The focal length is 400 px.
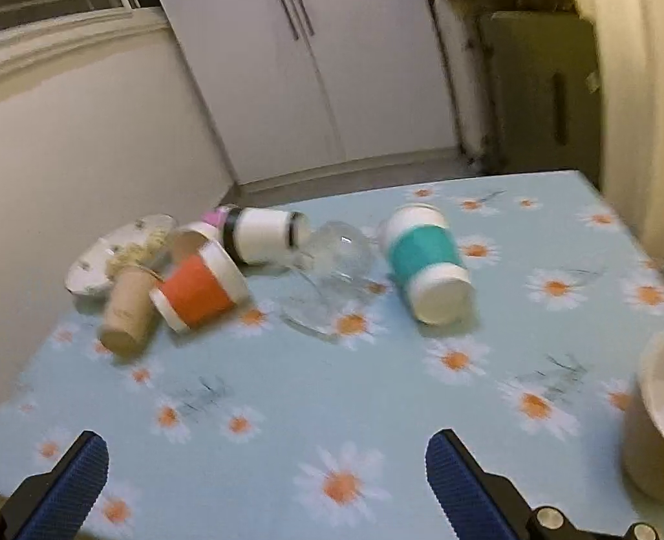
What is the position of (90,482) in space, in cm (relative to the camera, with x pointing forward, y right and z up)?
(7.7, -6.1, -5.4)

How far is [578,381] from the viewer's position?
0.826 feet

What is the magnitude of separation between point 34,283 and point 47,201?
0.21 metres

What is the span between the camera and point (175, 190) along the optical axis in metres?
1.36

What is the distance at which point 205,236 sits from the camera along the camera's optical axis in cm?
44.1

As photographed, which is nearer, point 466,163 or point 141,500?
point 141,500

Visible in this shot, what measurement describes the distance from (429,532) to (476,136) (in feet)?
4.79

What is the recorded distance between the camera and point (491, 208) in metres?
0.46

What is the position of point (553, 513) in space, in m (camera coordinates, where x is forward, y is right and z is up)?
(0.065, 0.052, -0.049)

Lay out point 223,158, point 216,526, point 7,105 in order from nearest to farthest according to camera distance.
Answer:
point 216,526 → point 7,105 → point 223,158

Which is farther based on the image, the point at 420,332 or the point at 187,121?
the point at 187,121

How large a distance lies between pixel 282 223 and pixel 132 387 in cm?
23.9

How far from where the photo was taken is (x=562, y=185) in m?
0.47

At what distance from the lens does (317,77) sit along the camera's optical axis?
1482 mm

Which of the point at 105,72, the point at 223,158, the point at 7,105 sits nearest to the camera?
the point at 7,105

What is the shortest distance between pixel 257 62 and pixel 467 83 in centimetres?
82.1

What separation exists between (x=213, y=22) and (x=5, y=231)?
3.894 feet

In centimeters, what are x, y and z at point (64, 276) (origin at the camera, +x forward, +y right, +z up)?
(80.8, -64.2, 0.3)

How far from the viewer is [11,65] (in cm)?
63.3

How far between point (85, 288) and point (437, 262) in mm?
512

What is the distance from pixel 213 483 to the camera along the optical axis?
0.25m

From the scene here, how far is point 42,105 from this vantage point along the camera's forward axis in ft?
2.50

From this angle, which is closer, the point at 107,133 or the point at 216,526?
the point at 216,526
